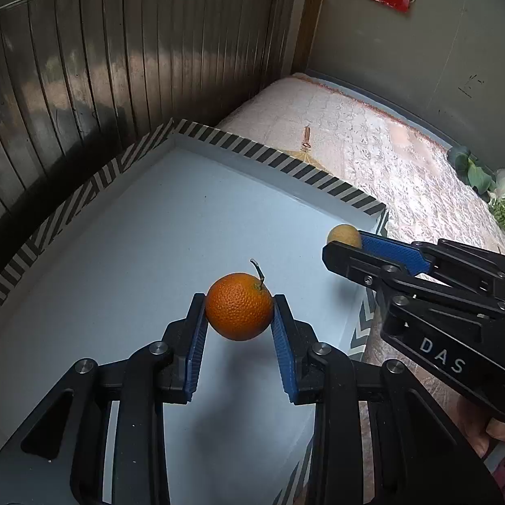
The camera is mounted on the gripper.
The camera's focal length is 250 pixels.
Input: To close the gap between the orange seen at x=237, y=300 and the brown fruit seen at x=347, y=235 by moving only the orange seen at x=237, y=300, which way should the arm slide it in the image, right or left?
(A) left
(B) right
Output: (B)
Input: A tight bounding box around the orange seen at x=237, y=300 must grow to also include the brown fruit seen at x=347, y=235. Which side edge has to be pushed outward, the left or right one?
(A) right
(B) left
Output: (A)
